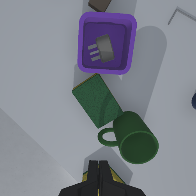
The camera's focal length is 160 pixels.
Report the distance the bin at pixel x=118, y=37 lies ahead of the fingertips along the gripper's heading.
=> ~22.5cm.
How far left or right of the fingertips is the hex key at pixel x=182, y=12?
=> Right by 16.4cm.
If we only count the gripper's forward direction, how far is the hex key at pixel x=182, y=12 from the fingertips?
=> ~22.3cm.
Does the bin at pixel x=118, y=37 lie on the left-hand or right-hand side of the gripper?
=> Right.
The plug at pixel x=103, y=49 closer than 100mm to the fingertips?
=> No.
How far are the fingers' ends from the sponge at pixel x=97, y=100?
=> ~19.8cm.
